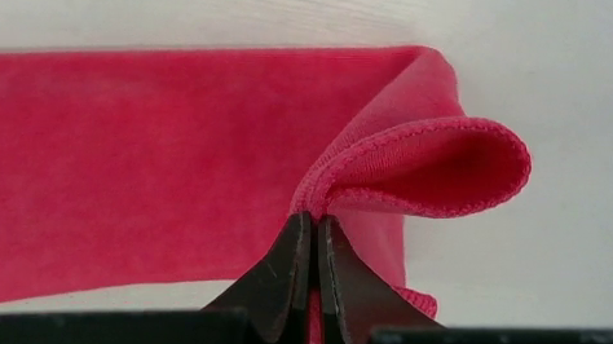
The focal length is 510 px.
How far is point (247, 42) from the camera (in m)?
0.285
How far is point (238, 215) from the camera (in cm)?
30.5
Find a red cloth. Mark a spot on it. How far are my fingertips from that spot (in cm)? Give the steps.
Where the fingertips would meet: pixel (314, 225), depth ≈ 14.9 cm
Red cloth: pixel (57, 172), depth ≈ 27.4 cm
Ahead = object depth - fingertip depth = 27.4 - 14.9 = 12.5 cm
Right of the fingertips ≈ -14.1 cm
Down from the fingertips ≈ -1.4 cm
Total distance = sqrt(ahead^2 + right^2 + down^2) = sqrt(12.5^2 + (-14.1)^2 + (-1.4)^2) = 18.9 cm
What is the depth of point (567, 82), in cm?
32.5
